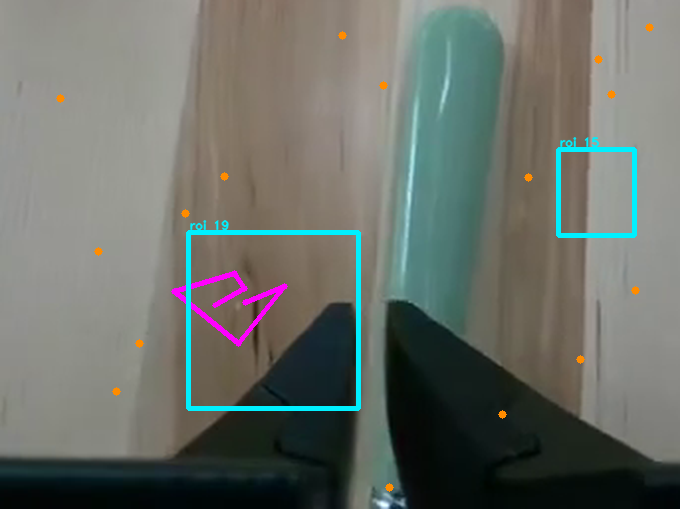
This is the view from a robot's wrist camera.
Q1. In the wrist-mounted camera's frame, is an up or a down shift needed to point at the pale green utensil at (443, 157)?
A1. up

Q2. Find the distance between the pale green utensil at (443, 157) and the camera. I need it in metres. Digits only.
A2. 0.131

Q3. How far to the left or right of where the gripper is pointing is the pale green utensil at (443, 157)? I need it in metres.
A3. 0.015 right

